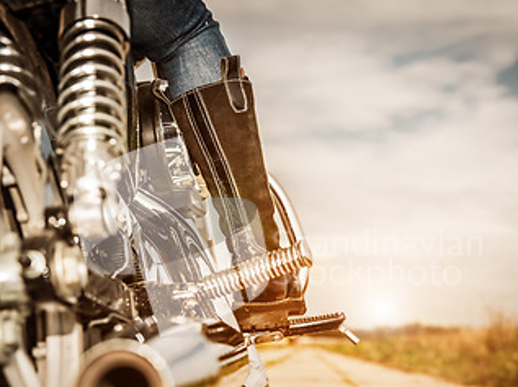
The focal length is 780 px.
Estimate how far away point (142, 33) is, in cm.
119.3
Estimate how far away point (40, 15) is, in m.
0.86
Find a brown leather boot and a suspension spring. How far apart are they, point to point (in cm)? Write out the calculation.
Brown leather boot: at (236, 183), depth ~ 118.0 cm
Suspension spring: at (92, 93), depth ~ 77.5 cm
Gap across the image ~ 13.8 cm
Depth gap = 118.0 - 77.5 = 40.5 cm
Total distance = sqrt(gap across the image**2 + depth gap**2) = sqrt(13.8**2 + 40.5**2) = 42.8 cm
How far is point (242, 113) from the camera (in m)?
1.13
